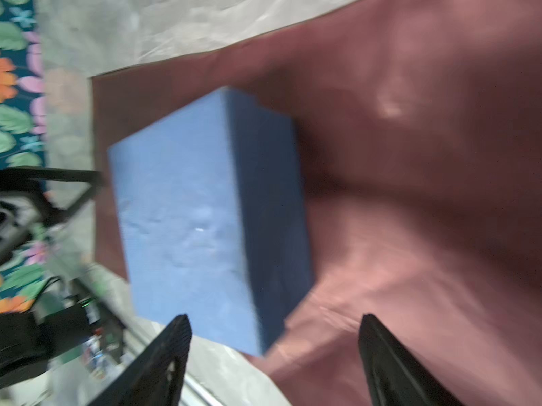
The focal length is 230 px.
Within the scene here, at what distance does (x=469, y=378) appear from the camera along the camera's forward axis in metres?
0.131

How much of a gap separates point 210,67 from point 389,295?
0.228m

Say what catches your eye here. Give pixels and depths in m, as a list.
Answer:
- box (186, 228): 0.138 m
- paper (426, 176): 0.129 m

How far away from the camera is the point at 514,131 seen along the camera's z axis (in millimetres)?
107

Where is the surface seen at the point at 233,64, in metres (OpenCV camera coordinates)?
(-0.033, -0.114, 0.195)

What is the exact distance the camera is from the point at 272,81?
0.175 m

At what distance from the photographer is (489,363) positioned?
0.125 metres

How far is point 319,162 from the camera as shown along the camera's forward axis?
16.2 cm

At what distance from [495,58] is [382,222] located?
95 mm

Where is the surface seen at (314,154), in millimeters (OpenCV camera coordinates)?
(32, -33, 164)

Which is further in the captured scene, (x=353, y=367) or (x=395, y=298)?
(x=353, y=367)

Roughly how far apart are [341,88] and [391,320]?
0.480 feet

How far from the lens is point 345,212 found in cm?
15.7

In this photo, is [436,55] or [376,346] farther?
[436,55]

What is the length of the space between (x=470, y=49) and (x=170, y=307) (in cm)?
22.4

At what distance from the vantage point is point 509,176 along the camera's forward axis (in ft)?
0.362

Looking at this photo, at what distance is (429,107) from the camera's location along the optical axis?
124 millimetres

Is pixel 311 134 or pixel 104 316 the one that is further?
pixel 104 316
